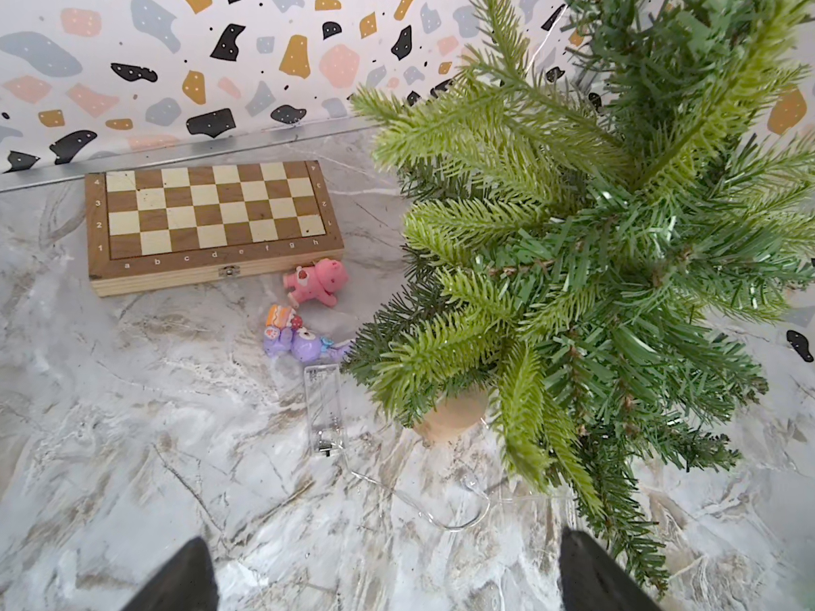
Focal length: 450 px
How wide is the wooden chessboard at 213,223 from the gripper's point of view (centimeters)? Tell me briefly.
Somewhere near 12.2 cm.
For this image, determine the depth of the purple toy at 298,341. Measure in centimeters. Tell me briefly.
Close to 42.9 cm.
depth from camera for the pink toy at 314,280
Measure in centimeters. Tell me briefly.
It's about 46.7 cm away.
